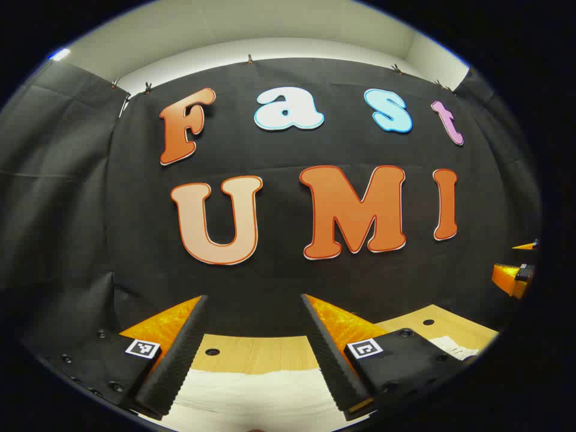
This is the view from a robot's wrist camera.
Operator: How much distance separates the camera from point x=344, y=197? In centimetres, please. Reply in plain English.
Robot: The estimated depth of point x=344, y=197 from the camera is 51.9 cm.
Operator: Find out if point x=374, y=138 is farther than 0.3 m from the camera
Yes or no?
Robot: Yes
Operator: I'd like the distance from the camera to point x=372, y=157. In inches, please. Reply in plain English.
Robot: The camera is separated from point x=372, y=157 by 20.2 in.
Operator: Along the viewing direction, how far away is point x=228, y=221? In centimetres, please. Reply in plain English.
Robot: The distance from the camera to point x=228, y=221 is 54.6 cm.
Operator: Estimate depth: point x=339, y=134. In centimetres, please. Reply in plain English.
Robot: Point x=339, y=134 sits 51.8 cm from the camera.
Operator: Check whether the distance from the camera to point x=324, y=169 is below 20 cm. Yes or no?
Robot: No
